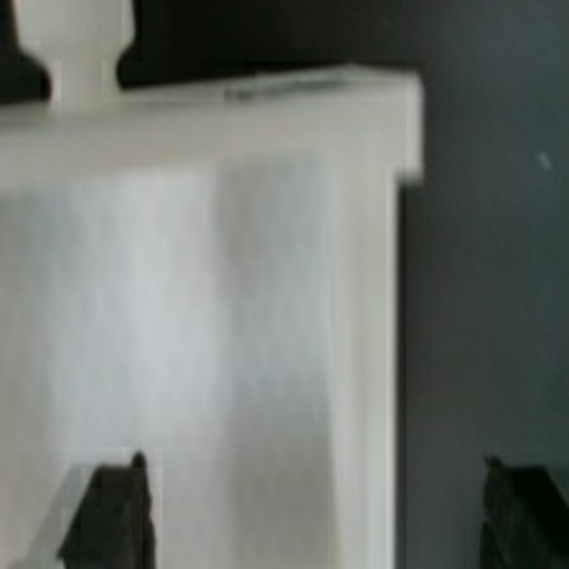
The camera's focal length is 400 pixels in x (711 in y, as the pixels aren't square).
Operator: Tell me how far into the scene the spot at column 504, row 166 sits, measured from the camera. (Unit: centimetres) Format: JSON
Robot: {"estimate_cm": 11.2}
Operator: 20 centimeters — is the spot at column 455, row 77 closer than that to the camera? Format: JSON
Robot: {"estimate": true}
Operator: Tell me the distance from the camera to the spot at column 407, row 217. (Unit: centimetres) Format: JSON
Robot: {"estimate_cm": 11.2}
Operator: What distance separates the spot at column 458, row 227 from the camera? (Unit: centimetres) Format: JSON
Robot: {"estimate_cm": 11.3}
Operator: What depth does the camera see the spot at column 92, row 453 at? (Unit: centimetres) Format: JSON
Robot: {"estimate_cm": 11.8}
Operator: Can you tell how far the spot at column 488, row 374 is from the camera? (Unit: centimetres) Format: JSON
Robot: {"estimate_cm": 12.1}
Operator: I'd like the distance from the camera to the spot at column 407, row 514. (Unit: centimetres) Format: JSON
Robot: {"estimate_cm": 12.6}
